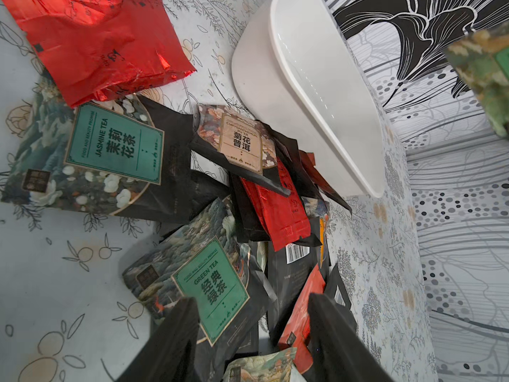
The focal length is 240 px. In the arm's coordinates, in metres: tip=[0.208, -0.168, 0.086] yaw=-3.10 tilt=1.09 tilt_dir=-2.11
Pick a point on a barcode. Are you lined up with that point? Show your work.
Barcode: pixel (296, 251)
Spot straight below the gripper: (165, 294)
Error right in the picture ≈ 0.121 m
Error up in the picture ≈ 0.026 m
Picture right, in the arm's axes = (cos(yaw), sin(yaw)) = (cos(-3.10), sin(-3.10)) = (-0.999, -0.042)
Picture up, in the arm's axes = (-sin(yaw), cos(yaw)) = (0.042, -0.999)
Move = error right × picture right + error up × picture up = 0.121 × (-0.999, -0.042) + 0.026 × (0.042, -0.999) = (-0.120, -0.031) m
Target = tip + move = (0.208, -0.168) + (-0.120, -0.031) = (0.088, -0.199) m
Length of the move = √((-0.120)² + (-0.031)²) = 0.124 m
Lined up (within 0.02 m)? 0.124 ≥ 0.02, so no
